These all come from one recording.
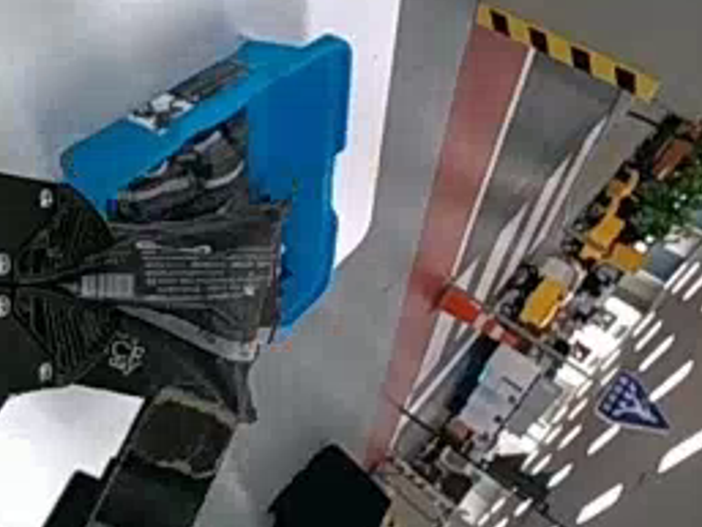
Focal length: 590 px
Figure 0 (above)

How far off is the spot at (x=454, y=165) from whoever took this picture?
It's 11.5 feet away.
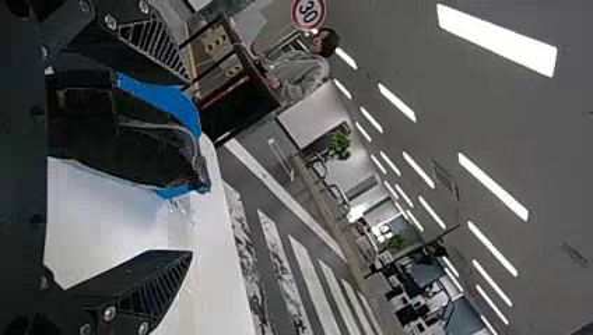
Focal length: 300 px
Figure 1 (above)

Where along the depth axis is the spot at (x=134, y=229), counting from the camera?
It's roughly 1.4 feet from the lens.
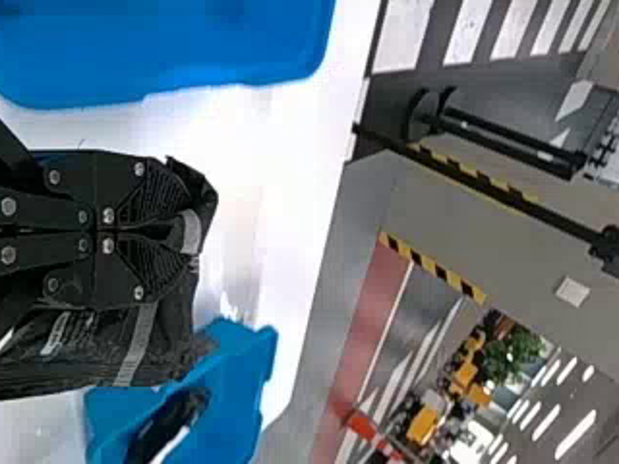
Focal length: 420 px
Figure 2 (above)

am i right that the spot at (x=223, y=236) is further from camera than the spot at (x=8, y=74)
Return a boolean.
True
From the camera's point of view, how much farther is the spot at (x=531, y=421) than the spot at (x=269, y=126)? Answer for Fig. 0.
The spot at (x=531, y=421) sits 25.0 feet further back.
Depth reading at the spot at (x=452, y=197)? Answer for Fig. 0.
It's 12.6 feet away.
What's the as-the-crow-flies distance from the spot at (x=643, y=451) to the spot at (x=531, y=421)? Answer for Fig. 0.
6.6 feet
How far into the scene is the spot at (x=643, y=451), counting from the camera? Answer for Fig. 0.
I'd say 20.4 feet.
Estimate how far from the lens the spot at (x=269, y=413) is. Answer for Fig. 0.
Around 11.2 feet.
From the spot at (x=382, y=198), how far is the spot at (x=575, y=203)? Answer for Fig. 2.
Straight line: 3.5 feet.
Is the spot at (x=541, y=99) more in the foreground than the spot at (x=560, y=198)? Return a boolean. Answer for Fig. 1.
True
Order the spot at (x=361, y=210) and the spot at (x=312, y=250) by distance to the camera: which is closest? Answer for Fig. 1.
The spot at (x=312, y=250).
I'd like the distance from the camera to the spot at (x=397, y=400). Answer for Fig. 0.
The depth is 20.1 feet.
